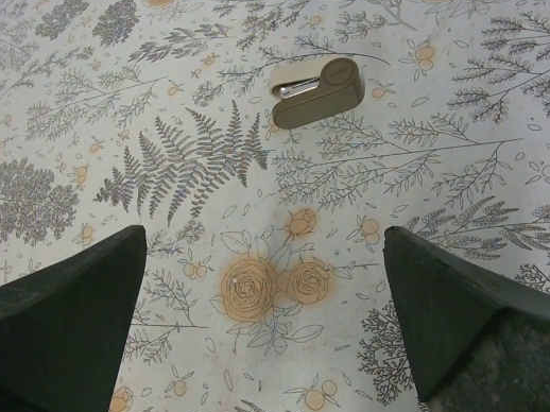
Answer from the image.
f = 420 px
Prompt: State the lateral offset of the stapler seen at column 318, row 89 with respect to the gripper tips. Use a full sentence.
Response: Laterally, the stapler seen at column 318, row 89 lies away from the gripper tips by 3.5 cm to the right.

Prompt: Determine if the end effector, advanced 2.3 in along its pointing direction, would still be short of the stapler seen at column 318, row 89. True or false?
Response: true

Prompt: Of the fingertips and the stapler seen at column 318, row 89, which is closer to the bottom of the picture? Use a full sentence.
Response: The fingertips are closer to the bottom edge than the stapler seen at column 318, row 89.

